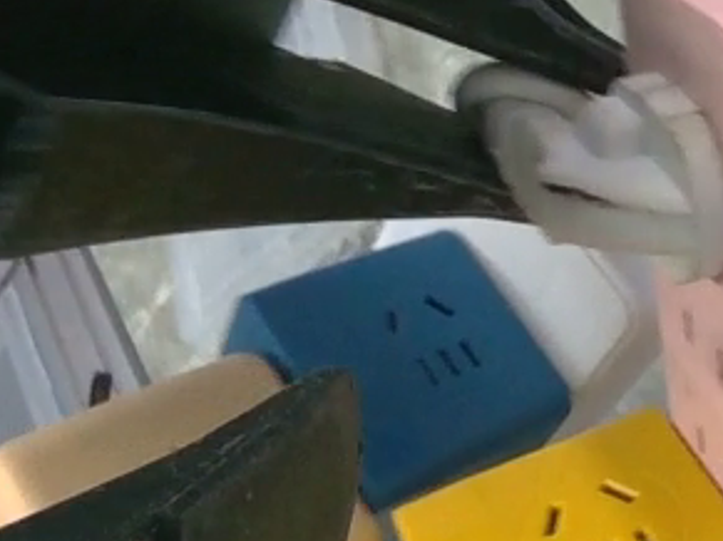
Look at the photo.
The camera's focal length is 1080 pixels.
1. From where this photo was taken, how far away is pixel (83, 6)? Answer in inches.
5.7 inches
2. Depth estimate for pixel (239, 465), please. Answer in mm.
111 millimeters
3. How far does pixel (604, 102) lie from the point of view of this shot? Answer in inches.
6.3 inches
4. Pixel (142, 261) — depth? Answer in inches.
27.4 inches
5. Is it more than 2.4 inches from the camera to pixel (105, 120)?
yes
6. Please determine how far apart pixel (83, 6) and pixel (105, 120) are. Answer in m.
0.019 meters
